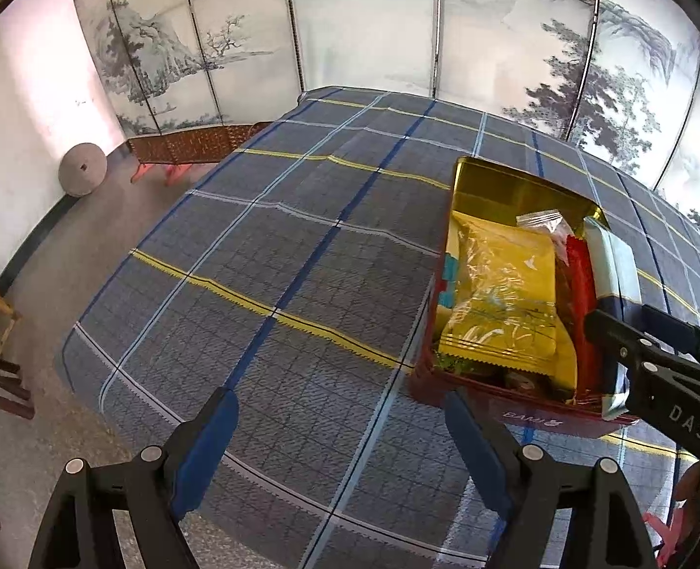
The distance from the camera to the spot at pixel column 174, row 473 comes out to 5.5 cm.
The z-distance from the camera to the spot at pixel column 434, row 345 is 15.7 cm.
The picture puts the spot at pixel column 102, row 274 at a depth of 117.1 cm.
In the real scene, the spot at pixel column 388, row 565 and the spot at pixel column 247, row 445 are separated by 11.7 cm, point to point.
Weighing the spot at pixel column 388, row 565 against the spot at pixel column 247, row 445 for camera distance, the nearer is the spot at pixel column 388, row 565.
The camera sees the spot at pixel column 276, row 367 at a depth of 19.8 cm.
The distance between the lens and the spot at pixel column 593, row 285 is 14.5 cm.
